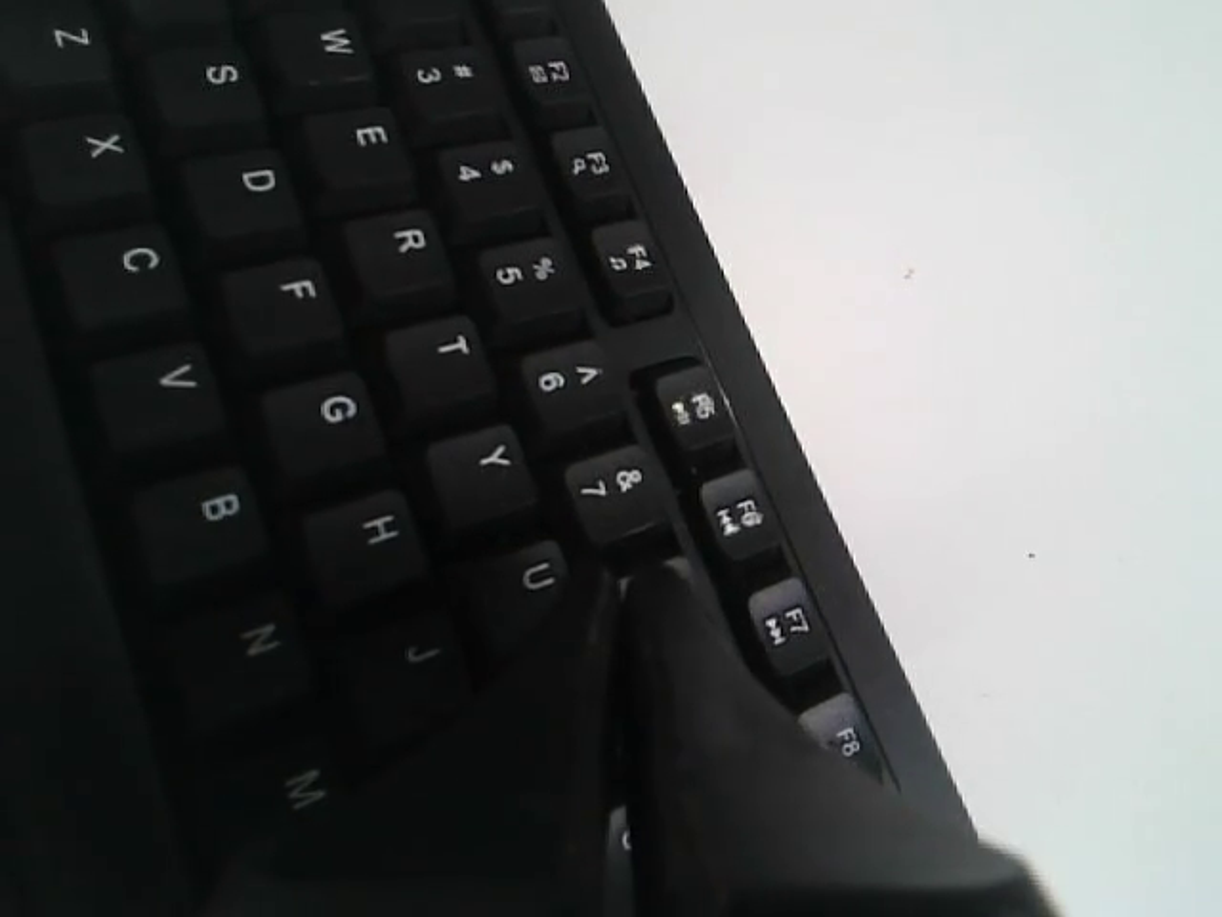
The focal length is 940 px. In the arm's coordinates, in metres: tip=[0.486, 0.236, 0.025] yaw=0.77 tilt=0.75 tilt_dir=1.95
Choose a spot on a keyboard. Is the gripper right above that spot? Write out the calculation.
Keyboard: at (285, 287)
Spot straight below the gripper: (574, 689)
Gap right in the image ≈ -0.047 m
Gap up in the image ≈ 0.057 m
Image right, in the arm's axes = (cos(yaw), sin(yaw)) = (cos(0.77), sin(0.77)) = (0.718, 0.696)
Image up, in the arm's axes = (-sin(yaw), cos(yaw)) = (-0.696, 0.718)
Move = gap right · image right + gap up · image up = -0.047 · (0.718, 0.696) + 0.057 · (-0.696, 0.718) = (-0.073, 0.008) m
New position = tip + move = (0.486, 0.236) + (-0.073, 0.008) = (0.413, 0.244) m
Length of the move = √((-0.073)² + 0.008²) = 0.073 m
Lined up (within 0.02 m)? 0.073 ≥ 0.02, so no
